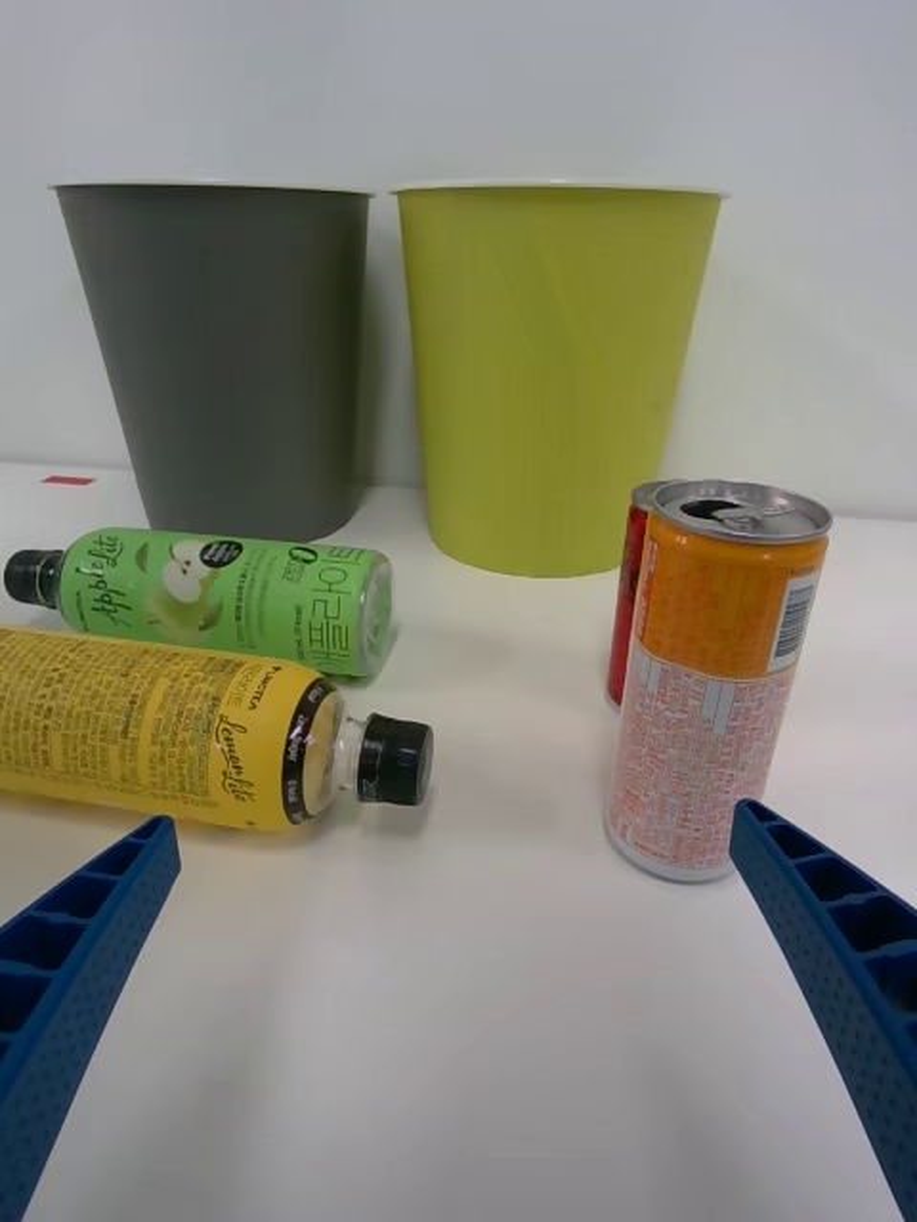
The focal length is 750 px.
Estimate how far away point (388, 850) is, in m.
0.278
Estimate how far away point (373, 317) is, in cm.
59.1
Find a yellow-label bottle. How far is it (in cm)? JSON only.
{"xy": [180, 728], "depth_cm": 25.5}
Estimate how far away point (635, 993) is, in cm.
22.7
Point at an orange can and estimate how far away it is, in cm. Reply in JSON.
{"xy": [715, 678], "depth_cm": 22.4}
